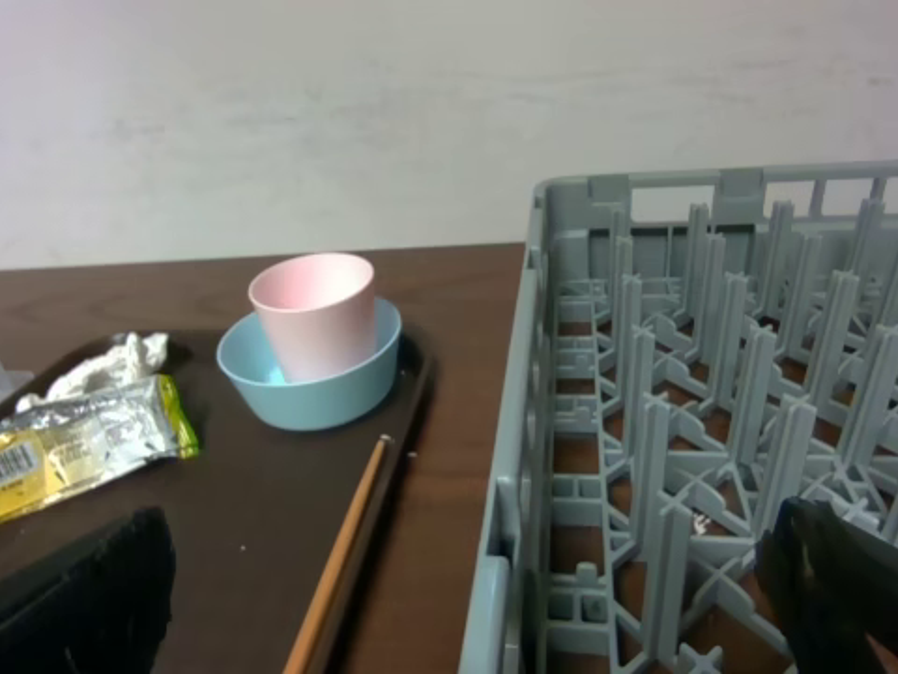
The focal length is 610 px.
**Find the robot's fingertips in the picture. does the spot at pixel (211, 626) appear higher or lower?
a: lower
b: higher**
a

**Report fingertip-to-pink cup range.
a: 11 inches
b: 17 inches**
a

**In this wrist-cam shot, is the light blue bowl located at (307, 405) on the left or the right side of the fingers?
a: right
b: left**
b

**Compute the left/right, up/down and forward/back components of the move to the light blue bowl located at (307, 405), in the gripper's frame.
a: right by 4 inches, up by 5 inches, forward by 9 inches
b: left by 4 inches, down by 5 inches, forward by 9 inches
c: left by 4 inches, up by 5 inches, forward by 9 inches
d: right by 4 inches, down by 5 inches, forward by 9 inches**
b

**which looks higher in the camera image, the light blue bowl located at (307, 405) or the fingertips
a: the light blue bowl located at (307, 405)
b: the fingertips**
a

